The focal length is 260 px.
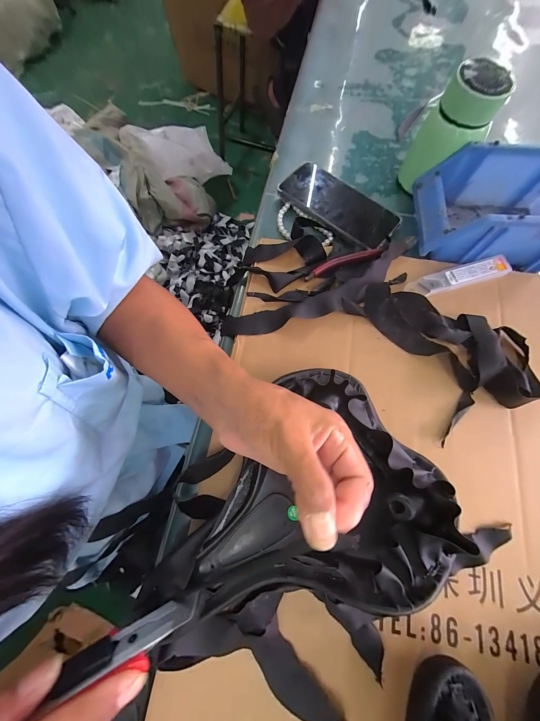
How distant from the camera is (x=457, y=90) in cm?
28.1

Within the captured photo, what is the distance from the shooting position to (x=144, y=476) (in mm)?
357

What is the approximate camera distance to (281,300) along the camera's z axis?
0.30 metres

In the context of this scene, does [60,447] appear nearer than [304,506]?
No

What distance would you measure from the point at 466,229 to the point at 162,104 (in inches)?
99.76

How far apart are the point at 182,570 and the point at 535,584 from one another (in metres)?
0.30

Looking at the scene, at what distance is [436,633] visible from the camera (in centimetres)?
21.0

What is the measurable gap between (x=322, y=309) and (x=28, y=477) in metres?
0.28

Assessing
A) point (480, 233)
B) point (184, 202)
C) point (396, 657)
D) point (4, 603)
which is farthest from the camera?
point (184, 202)

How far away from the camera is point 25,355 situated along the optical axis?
154 mm

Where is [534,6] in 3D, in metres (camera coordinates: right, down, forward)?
(0.647, -0.866, 0.626)

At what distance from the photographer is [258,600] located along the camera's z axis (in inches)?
7.95

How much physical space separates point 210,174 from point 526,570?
5.313ft

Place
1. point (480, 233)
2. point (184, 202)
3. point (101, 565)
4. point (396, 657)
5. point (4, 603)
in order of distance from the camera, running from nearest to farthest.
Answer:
point (4, 603)
point (396, 657)
point (480, 233)
point (101, 565)
point (184, 202)

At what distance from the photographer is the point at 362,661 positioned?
20.4 cm

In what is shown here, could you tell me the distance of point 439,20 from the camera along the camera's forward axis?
23.24 inches

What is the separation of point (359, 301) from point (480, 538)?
25.2 centimetres

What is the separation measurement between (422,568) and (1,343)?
0.939ft

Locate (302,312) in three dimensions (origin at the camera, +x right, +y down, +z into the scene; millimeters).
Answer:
(37, -54, 288)

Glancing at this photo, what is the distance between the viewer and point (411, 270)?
31.8 centimetres

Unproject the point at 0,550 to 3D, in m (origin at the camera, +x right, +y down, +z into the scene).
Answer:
(-0.145, 0.102, 0.137)

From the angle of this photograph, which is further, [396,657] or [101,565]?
[101,565]
